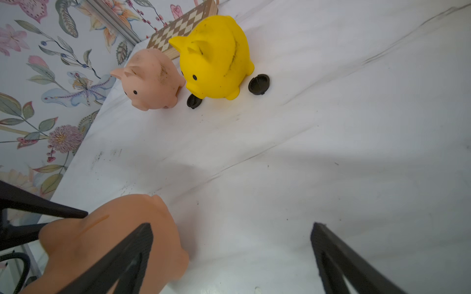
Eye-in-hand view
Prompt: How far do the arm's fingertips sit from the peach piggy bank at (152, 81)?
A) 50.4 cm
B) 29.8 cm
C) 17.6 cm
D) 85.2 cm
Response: B

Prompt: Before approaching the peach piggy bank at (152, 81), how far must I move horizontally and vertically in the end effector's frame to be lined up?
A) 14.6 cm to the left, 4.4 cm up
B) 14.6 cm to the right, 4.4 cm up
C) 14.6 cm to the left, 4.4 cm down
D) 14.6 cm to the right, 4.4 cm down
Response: A

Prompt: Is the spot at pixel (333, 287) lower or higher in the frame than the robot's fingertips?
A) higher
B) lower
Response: B

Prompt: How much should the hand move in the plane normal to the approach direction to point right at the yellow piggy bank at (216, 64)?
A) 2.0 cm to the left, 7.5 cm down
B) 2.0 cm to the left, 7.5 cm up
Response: B

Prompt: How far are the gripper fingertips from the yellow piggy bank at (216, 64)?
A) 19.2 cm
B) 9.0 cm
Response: A

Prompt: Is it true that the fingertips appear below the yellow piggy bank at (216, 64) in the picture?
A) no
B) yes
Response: B

